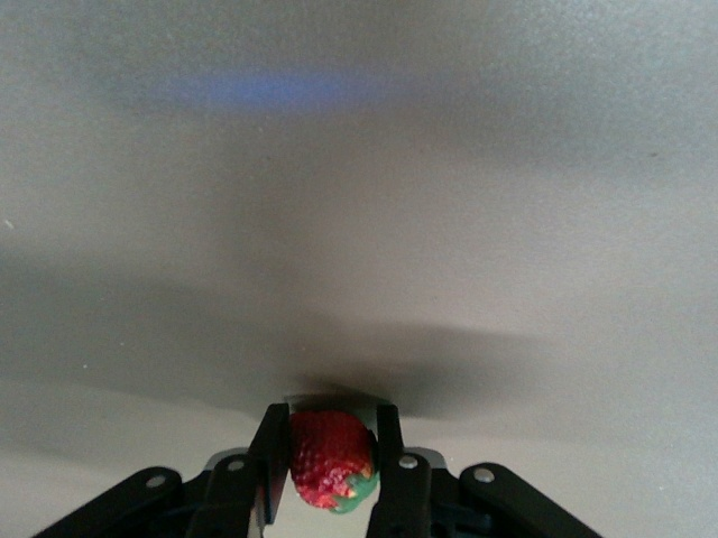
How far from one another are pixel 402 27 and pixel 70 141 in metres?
0.087

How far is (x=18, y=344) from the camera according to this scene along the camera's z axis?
155 millimetres

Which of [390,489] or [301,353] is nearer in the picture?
[390,489]

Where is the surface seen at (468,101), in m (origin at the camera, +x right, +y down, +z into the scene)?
(0.024, -0.038, 0.097)

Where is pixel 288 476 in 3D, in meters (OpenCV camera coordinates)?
(-0.031, 0.087, 0.182)

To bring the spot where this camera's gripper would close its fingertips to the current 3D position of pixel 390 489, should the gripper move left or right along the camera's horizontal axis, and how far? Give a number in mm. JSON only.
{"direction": "right", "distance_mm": 18}

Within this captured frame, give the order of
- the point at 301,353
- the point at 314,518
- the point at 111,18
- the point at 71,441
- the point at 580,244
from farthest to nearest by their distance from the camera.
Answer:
1. the point at 314,518
2. the point at 71,441
3. the point at 301,353
4. the point at 580,244
5. the point at 111,18

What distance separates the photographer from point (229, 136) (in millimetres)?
106

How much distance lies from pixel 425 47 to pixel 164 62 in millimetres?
59

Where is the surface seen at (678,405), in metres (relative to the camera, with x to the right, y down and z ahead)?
(0.106, 0.045, 0.145)

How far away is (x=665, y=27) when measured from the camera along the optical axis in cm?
8.6

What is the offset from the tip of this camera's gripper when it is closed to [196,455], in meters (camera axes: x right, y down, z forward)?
(-0.060, 0.019, 0.021)

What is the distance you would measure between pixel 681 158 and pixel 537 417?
9.6cm

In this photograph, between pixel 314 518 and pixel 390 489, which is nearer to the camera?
pixel 390 489

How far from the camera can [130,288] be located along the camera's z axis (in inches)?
5.34

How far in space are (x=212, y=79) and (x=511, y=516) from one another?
0.118 metres

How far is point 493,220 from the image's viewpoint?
0.113 m

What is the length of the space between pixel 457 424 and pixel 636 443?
6.6 centimetres

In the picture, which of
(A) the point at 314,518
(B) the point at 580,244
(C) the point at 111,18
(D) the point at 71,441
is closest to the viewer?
(C) the point at 111,18

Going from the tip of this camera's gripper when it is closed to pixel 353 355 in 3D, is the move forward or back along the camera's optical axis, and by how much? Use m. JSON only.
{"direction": "back", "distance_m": 0.020}

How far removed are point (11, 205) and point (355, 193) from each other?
0.098 metres

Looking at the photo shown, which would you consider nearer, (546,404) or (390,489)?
(390,489)

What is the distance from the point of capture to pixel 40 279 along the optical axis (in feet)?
0.447

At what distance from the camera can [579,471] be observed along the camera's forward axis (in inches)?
6.66

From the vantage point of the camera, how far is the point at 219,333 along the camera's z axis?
0.470 ft

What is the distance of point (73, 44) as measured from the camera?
0.318 feet

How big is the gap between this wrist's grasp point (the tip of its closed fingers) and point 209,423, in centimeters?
5.0
